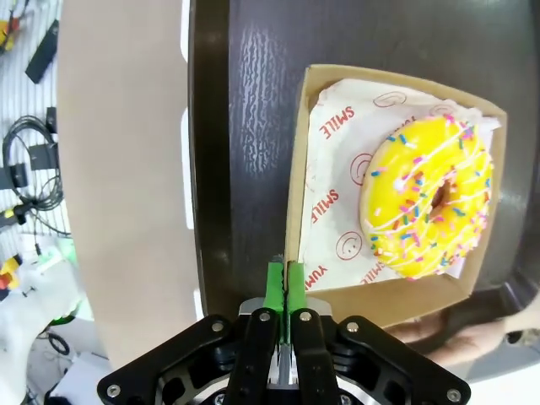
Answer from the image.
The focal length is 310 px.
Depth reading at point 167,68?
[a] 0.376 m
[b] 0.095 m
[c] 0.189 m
[a]

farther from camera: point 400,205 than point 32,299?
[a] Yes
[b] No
[b]

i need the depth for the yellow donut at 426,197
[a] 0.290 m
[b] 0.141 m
[b]

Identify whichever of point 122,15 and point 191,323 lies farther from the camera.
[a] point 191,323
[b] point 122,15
[a]

